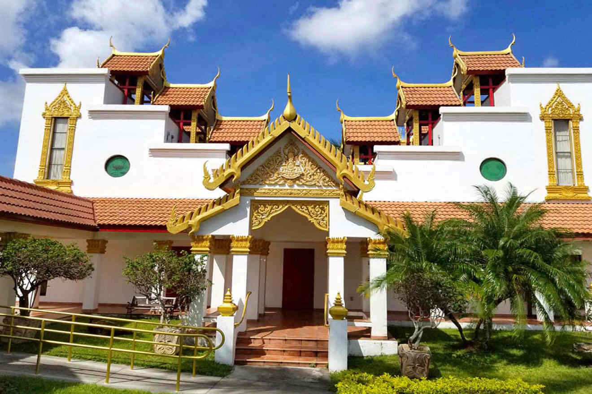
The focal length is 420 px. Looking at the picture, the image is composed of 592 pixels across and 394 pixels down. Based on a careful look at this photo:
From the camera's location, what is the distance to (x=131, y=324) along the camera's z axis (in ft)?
34.4

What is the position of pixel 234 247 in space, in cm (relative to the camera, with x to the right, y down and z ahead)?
(-136, 112, 914)

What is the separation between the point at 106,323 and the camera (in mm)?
11195

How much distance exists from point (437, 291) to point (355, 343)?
85.3 inches

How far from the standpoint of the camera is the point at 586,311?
30.7 ft

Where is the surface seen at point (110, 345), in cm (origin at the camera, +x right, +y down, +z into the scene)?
(-305, 244, 681)

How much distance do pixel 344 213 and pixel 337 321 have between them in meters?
2.42

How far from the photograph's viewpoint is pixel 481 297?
7953 mm

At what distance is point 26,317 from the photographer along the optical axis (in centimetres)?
741

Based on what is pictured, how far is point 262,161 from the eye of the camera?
9.45m

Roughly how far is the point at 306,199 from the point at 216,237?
2.69 meters

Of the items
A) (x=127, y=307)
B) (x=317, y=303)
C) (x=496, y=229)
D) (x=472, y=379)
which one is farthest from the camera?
(x=317, y=303)

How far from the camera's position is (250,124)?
16734 mm

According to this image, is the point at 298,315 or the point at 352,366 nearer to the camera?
the point at 352,366

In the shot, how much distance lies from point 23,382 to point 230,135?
38.0 ft

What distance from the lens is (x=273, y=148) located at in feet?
31.0

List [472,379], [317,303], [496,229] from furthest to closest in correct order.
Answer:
1. [317,303]
2. [496,229]
3. [472,379]

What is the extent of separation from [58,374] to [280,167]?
5684 mm

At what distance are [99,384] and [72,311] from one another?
6.91 m

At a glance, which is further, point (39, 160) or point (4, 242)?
point (39, 160)

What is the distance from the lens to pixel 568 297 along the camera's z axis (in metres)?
8.30

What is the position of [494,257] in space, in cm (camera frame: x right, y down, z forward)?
(409, 125, 856)

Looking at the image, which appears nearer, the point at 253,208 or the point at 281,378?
the point at 281,378
